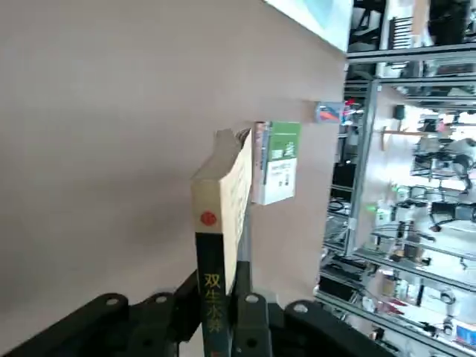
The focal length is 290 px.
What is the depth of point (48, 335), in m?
0.087
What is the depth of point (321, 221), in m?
1.377
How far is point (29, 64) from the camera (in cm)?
36.5
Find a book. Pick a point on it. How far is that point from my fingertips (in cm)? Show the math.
Where the fingertips would meet: at (224, 276), depth ≈ 15.6 cm
Book: at (277, 143), depth ≈ 82.4 cm
Ahead = object depth − fingertip depth = 82.4 − 15.6 = 66.8 cm
Right of the fingertips ≈ 11.6 cm
Down from the fingertips ≈ -16.3 cm
Distance = √(ahead² + right² + down²) = √(66.8² + 11.6² + (-16.3)²) = 69.7 cm
